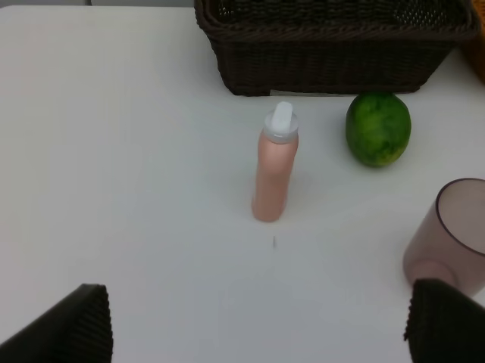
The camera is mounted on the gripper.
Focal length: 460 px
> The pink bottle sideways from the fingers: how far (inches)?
Right: 0.8 inches.
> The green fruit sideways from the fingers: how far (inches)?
Right: 4.9 inches.
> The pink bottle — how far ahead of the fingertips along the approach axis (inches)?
9.6 inches.
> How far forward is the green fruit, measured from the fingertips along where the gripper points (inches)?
12.8 inches.
